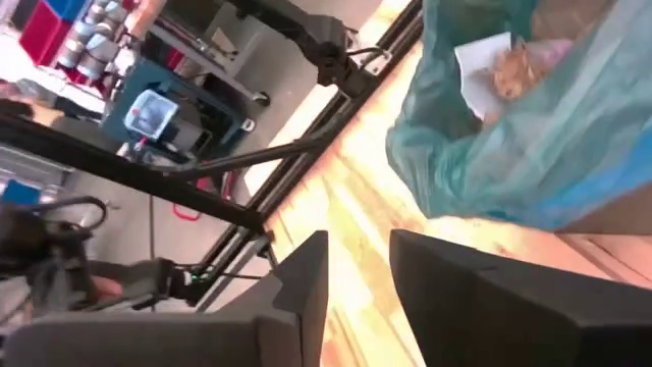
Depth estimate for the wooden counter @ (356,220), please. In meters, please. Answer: 0.566
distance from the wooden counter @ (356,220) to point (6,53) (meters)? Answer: 5.333
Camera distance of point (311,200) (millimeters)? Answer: 662
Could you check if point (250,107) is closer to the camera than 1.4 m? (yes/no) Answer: No
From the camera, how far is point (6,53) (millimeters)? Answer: 3881
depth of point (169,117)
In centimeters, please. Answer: 229.2
